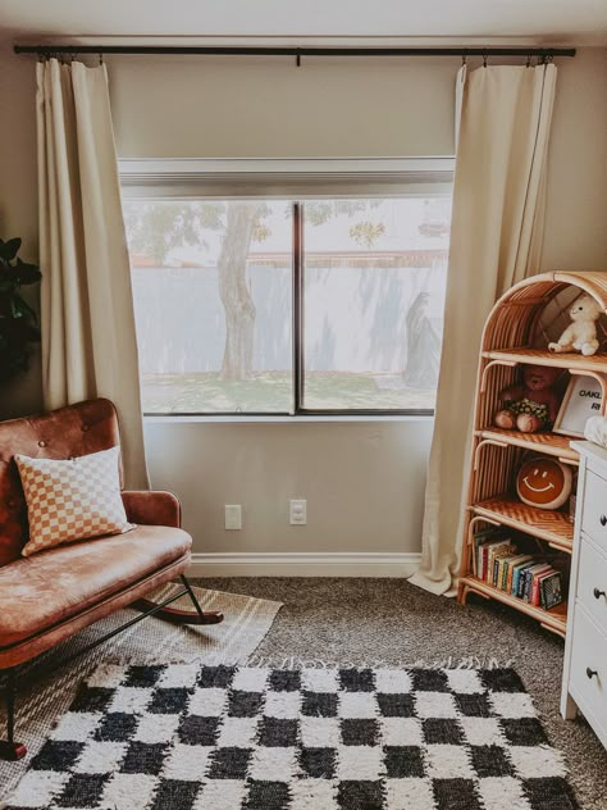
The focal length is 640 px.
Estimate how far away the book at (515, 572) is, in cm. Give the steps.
Edge pixels: (523, 554), (506, 593)
Actual size ~ 17.0 cm
Size in pixels = sqrt((523 - 506)**2 + (593 - 554)**2) = 43 px
Distance = focal length * actual size / size in pixels = 640 * 17.0 / 43 = 253.0 cm
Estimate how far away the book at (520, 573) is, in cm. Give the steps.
Edge pixels: (526, 555), (513, 595)
Actual size ~ 16.5 cm
Size in pixels = sqrt((526 - 513)**2 + (595 - 555)**2) = 42 px
Distance = focal length * actual size / size in pixels = 640 * 16.5 / 42 = 251.4 cm
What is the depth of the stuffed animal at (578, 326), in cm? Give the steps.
Edge pixels: (583, 295), (584, 356)
Actual size ~ 23.6 cm
Size in pixels = sqrt((584 - 583)**2 + (356 - 295)**2) = 61 px
Distance = focal length * actual size / size in pixels = 640 * 23.6 / 61 = 247.6 cm
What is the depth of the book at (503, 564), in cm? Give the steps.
Edge pixels: (507, 544), (494, 587)
Actual size ~ 18.4 cm
Size in pixels = sqrt((507 - 494)**2 + (587 - 544)**2) = 45 px
Distance = focal length * actual size / size in pixels = 640 * 18.4 / 45 = 261.7 cm
